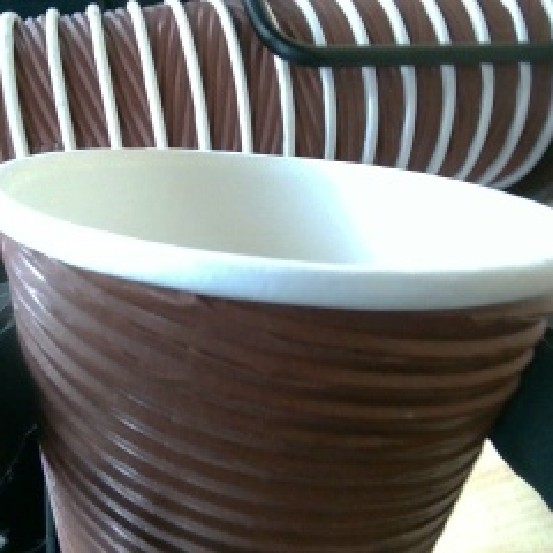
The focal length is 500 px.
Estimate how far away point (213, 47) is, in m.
0.154
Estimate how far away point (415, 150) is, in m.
0.174
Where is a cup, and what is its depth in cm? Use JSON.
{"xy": [282, 307], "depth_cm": 5.1}
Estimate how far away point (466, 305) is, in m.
0.054
